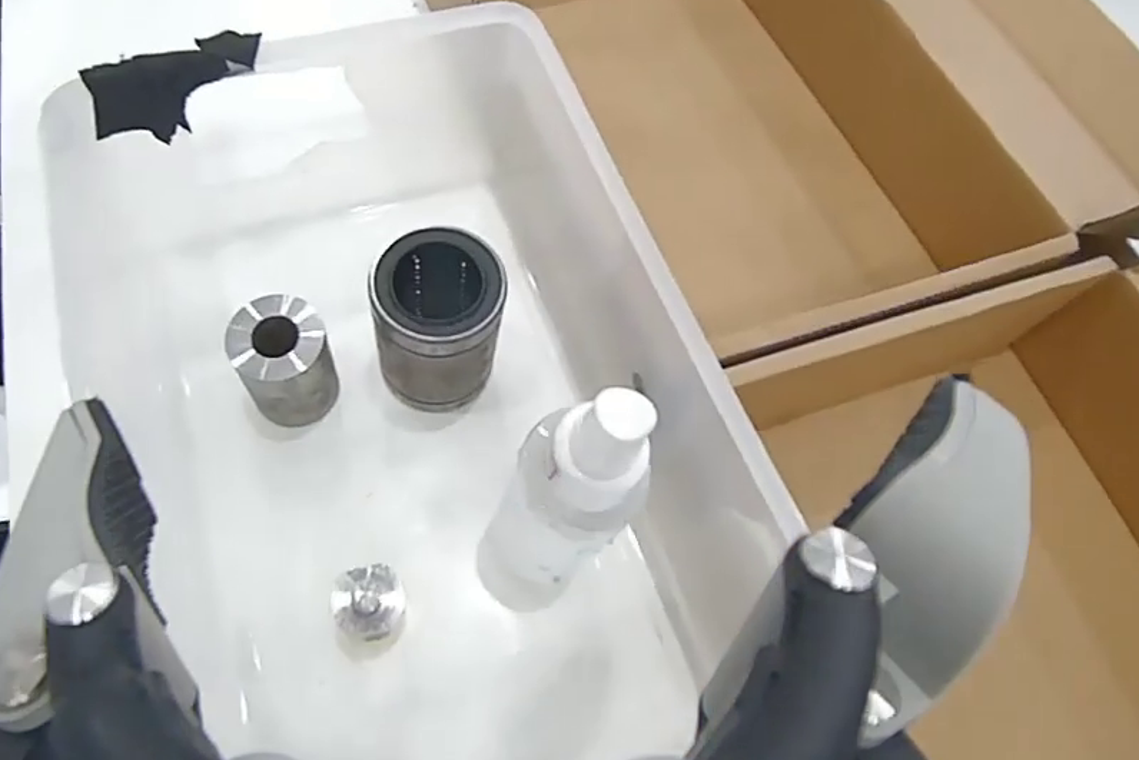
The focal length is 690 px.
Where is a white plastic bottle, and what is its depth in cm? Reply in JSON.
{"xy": [580, 471], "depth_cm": 17.9}
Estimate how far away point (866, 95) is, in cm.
37.1
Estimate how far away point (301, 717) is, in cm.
24.9
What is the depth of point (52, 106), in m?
0.245
